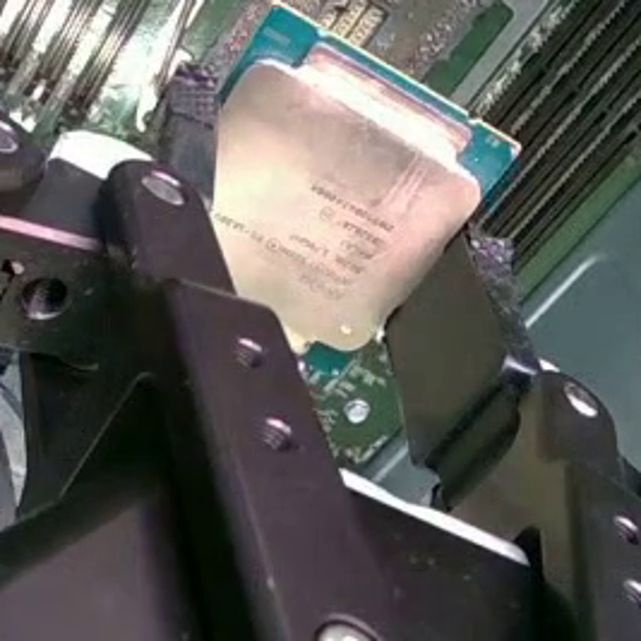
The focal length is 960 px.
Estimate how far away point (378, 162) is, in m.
0.14
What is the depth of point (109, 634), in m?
0.06
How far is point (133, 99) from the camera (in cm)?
24.7
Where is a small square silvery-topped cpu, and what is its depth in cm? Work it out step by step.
Location: (339, 202)
Opposite edges: (216, 117), (434, 258)
Size in pixels = √((434 − 216)² + (258 − 117)²) = 260 px
Real size ≈ 4.1 cm
Distance = focal length × real size / size in pixels = 960 × 4.1 / 260 = 15.1 cm
